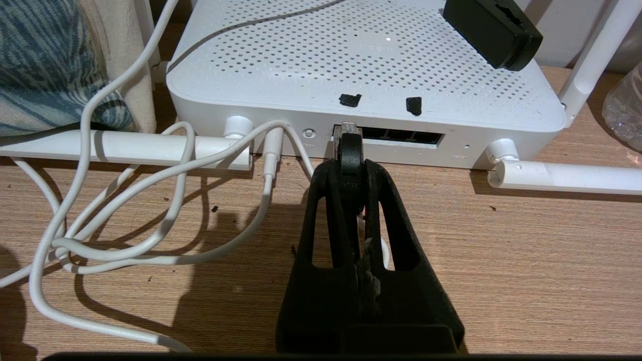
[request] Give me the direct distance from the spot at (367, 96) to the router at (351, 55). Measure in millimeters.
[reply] 30
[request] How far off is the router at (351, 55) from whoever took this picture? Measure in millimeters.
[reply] 170
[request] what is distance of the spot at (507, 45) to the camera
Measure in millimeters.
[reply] 167
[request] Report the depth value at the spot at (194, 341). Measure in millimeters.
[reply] 124
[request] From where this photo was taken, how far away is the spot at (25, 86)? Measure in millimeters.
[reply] 127
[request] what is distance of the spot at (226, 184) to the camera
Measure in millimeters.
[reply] 163
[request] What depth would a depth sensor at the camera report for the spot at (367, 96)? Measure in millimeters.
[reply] 156
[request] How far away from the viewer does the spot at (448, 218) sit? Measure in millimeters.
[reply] 165
